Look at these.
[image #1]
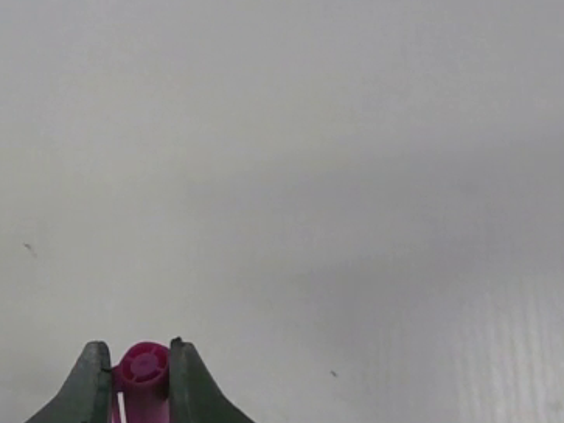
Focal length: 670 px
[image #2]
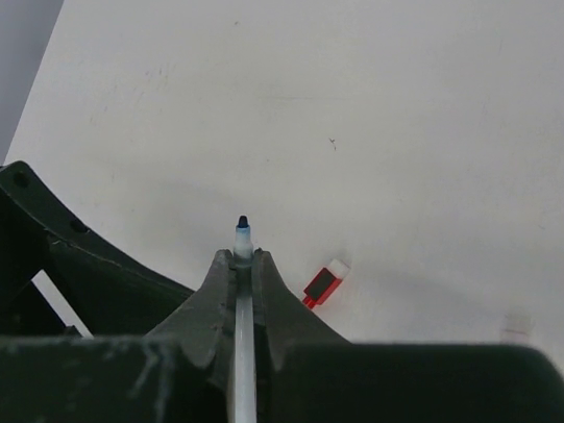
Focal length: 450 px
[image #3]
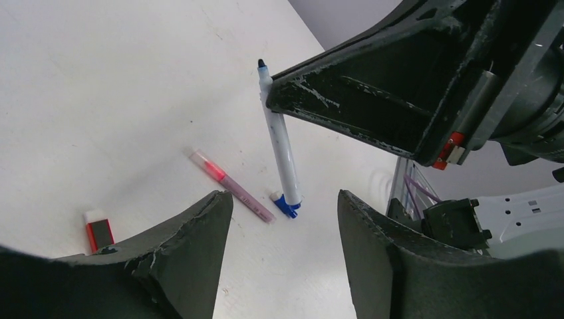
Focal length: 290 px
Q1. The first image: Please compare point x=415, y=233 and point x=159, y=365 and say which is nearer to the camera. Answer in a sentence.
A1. In the comparison between point x=415, y=233 and point x=159, y=365, the closer to the camera is point x=159, y=365.

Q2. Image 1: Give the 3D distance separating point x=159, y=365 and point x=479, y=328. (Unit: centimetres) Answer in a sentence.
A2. In the real scene, point x=159, y=365 and point x=479, y=328 are separated by 22.4 centimeters, point to point.

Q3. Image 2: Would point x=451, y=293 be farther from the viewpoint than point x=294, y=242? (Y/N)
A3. N

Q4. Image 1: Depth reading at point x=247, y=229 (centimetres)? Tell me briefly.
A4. The camera sees point x=247, y=229 at a depth of 35.7 centimeters.

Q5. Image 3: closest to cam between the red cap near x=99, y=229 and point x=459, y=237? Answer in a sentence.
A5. Of the red cap near x=99, y=229 and point x=459, y=237, the shallower in depth is the red cap near x=99, y=229.

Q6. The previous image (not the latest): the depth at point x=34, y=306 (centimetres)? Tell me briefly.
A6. The camera is separated from point x=34, y=306 by 20.8 centimeters.

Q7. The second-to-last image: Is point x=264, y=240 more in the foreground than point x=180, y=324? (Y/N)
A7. N

